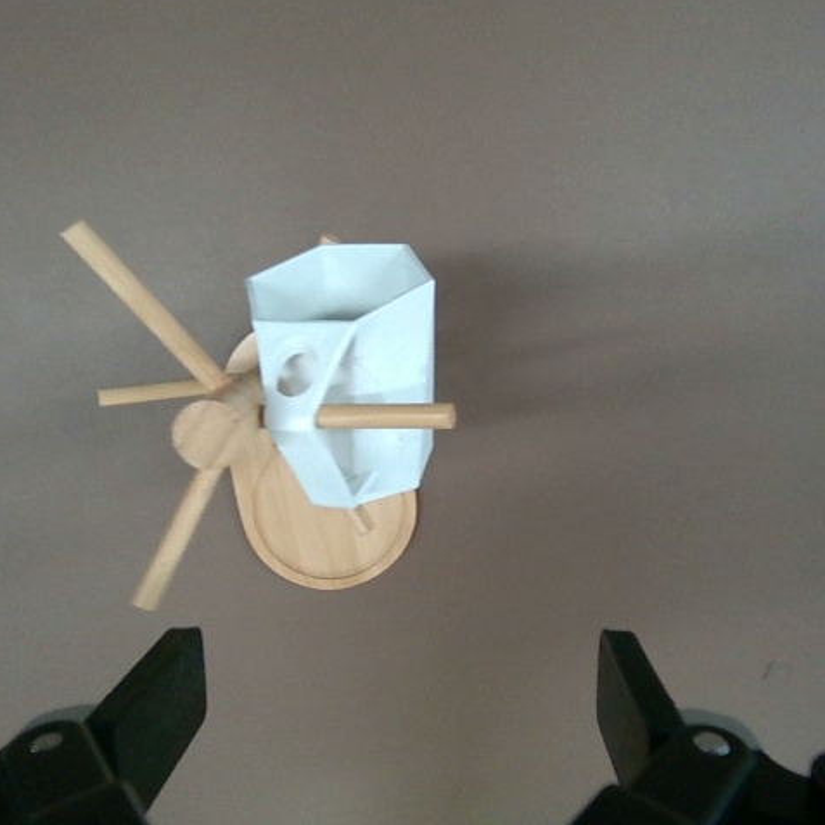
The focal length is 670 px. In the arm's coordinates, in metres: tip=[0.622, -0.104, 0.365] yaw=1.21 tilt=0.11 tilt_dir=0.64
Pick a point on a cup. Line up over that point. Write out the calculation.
Cup: pixel (355, 350)
Where the gripper would land: (390, 499)
Offset right in the picture ≈ -0.012 m
Offset up in the picture ≈ 0.074 m
Picture right, in the arm's axes = (cos(yaw), sin(yaw)) = (cos(1.21), sin(1.21)) = (0.353, 0.936)
Picture up, in the arm's axes = (-sin(yaw), cos(yaw)) = (-0.936, 0.353)
Move = offset right × picture right + offset up × picture up = -0.012 × (0.353, 0.936) + 0.074 × (-0.936, 0.353) = (-0.074, 0.015) m
Goal = tip + move = (0.622, -0.104) + (-0.074, 0.015) = (0.548, -0.089) m
Distance to move = √((-0.074)² + 0.015²) = 0.076 m
Lined up already (within 0.02 m)? 0.076 ≥ 0.02, so no
